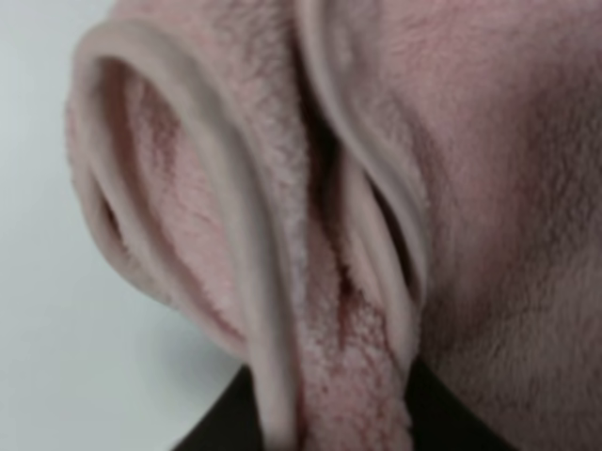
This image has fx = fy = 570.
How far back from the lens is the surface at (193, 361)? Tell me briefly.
Estimated at 16.2cm.
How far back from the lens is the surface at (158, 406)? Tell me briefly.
Estimated at 16.4cm.
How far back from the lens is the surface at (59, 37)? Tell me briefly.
Estimated at 13.7cm.
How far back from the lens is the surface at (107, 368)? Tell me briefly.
Estimated at 15.9cm.
